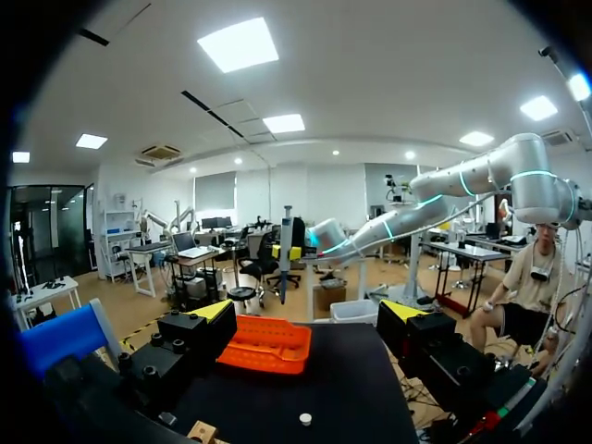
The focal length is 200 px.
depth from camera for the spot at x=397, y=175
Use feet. 16.3
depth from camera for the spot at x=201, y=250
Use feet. 7.0
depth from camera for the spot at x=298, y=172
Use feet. 16.8
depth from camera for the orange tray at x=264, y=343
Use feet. 1.7
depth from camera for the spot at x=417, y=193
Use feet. 1.9
